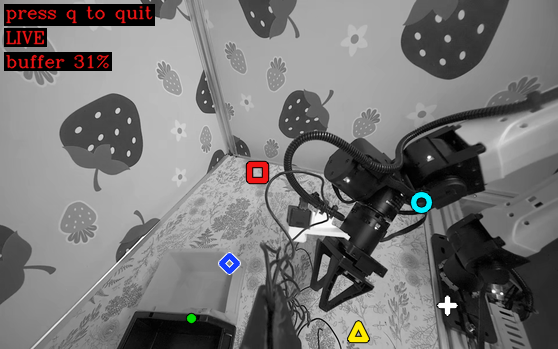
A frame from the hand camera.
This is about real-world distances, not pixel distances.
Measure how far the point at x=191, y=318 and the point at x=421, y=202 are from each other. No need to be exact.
about 40 cm
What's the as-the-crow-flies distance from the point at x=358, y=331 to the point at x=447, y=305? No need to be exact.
about 18 cm
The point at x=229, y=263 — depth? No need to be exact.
about 45 cm
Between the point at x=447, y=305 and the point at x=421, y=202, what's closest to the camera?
the point at x=421, y=202
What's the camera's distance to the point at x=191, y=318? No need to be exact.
about 34 cm
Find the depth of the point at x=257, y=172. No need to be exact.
about 75 cm
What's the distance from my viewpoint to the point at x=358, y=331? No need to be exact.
about 36 cm
